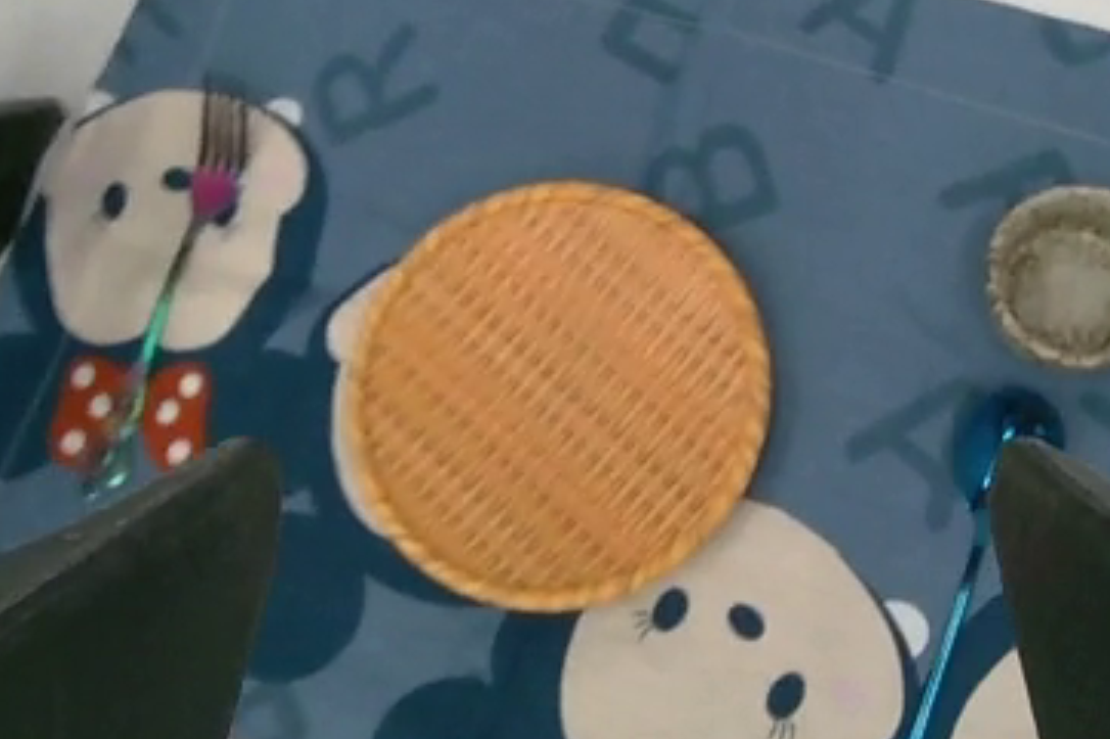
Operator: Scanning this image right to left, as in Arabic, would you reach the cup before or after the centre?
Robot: before
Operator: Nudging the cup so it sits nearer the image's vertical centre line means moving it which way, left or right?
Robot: left
